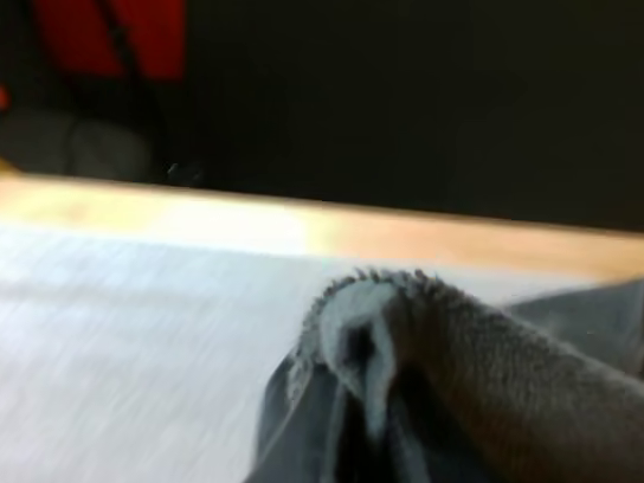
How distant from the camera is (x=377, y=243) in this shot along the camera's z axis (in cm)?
60.4

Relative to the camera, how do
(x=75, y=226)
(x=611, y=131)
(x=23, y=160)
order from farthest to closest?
1. (x=23, y=160)
2. (x=611, y=131)
3. (x=75, y=226)

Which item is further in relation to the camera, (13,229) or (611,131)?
(611,131)

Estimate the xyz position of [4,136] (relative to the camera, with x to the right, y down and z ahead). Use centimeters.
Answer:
(-59.3, -19.6, 136.6)

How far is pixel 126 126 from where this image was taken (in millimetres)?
1377

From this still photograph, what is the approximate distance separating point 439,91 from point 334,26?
6.99 inches

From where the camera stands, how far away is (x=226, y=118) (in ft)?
4.11

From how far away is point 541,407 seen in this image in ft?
0.46

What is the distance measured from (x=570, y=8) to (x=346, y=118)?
372 mm

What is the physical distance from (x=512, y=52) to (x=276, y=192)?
0.50 m

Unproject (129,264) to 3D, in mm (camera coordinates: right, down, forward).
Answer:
(-178, 21, 671)

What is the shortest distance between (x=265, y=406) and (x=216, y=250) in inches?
7.12

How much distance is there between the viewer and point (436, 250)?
1.926 feet

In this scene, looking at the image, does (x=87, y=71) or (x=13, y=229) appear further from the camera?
(x=87, y=71)

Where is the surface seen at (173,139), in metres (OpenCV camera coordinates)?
(-0.278, -0.192, 1.359)

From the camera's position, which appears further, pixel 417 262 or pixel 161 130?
pixel 161 130

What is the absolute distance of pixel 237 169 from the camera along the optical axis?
4.327 ft

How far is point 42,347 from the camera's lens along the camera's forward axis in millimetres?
629

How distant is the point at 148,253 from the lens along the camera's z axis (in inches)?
26.67

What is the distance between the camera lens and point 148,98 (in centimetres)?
133.2

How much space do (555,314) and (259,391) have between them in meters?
0.23

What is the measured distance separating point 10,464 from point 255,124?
77.6 centimetres

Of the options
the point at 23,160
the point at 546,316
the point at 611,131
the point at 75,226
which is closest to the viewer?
the point at 546,316
